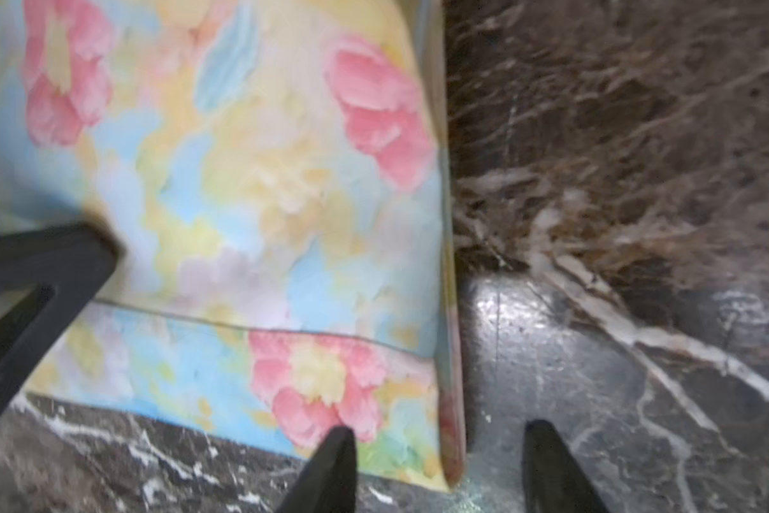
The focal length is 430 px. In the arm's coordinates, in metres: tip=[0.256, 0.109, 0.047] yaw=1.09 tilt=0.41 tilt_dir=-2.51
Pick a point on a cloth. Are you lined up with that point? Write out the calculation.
Cloth: at (137, 20)
Spot straight below the gripper: (483, 346)
Offset right in the image ≈ -0.085 m
Offset up in the image ≈ 0.087 m
Image right, in the arm's axes = (cos(yaw), sin(yaw)) = (cos(1.09), sin(1.09)) = (0.462, 0.887)
Image up, in the arm's axes = (-sin(yaw), cos(yaw)) = (-0.887, 0.462)
Move = offset right × image right + offset up × image up = -0.085 × (0.462, 0.887) + 0.087 × (-0.887, 0.462) = (-0.116, -0.035) m
New position = tip + move = (0.256, 0.109) + (-0.116, -0.035) = (0.140, 0.074) m
Length of the move = √((-0.116)² + (-0.035)²) = 0.121 m
Lined up (within 0.02 m)? 0.121 ≥ 0.02, so no
